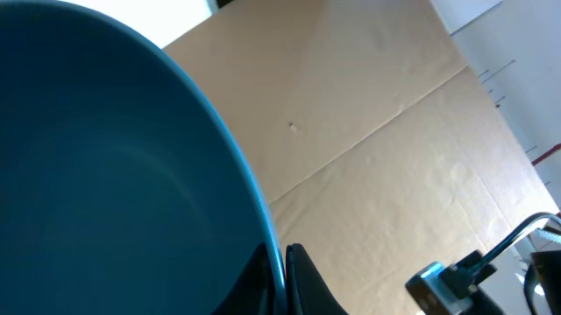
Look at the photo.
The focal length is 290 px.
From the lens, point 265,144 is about 24.3 inches away.
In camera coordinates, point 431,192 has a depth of 24.9 inches.
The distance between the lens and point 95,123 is 5.1 inches.
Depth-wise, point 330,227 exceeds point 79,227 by 19.4 inches.
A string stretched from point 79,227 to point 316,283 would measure 5.1 inches.
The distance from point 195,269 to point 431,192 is 24.8 inches.
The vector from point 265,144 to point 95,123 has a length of 19.3 inches.
